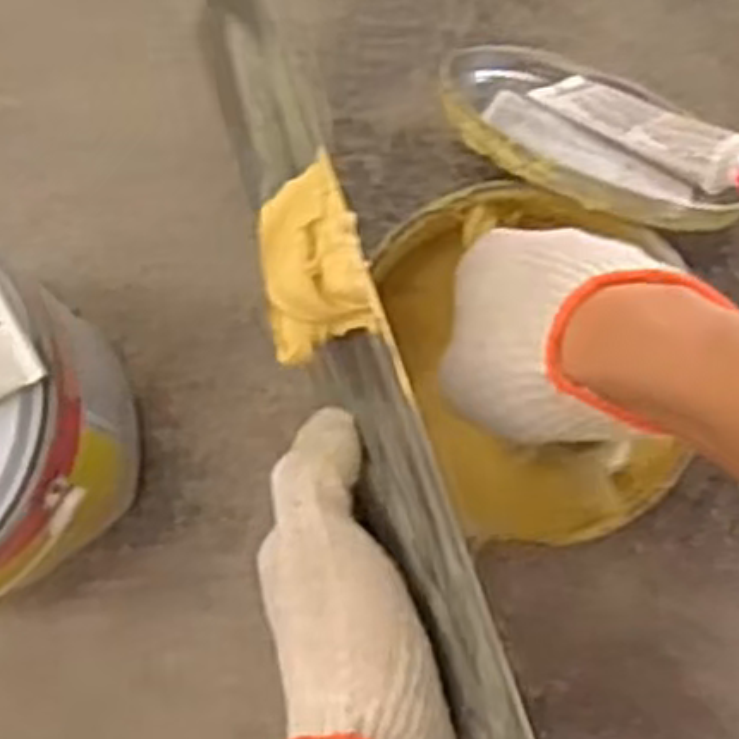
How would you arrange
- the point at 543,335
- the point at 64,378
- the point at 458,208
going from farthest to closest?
the point at 458,208 → the point at 64,378 → the point at 543,335

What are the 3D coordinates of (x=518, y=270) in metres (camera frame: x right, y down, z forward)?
(0.050, -0.034, 0.426)

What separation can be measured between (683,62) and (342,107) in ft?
0.568

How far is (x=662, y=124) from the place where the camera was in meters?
0.580

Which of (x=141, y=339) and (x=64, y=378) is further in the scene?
(x=141, y=339)

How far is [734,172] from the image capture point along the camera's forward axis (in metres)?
0.565

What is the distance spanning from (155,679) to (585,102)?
34.8 centimetres

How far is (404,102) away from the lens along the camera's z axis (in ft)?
2.092

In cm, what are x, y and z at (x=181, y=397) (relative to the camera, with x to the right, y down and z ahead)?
(-9.5, 1.4, 61.6)

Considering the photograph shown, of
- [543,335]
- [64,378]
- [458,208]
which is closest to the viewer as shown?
[543,335]

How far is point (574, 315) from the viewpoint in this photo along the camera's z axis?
390mm

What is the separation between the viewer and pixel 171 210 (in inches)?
24.82

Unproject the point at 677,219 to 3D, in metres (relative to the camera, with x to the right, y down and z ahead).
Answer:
(0.130, -0.064, 0.533)

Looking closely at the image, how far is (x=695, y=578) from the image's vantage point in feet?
1.989

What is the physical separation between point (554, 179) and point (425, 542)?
0.183 m

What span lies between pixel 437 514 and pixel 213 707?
0.836 ft

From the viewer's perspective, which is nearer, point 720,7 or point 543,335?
point 543,335

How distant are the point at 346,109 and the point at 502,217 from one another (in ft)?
0.395

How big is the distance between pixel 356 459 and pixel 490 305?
0.071 m

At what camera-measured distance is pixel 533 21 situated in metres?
0.642

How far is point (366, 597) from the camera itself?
0.408 metres

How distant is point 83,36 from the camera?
649mm

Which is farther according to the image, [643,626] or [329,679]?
[643,626]
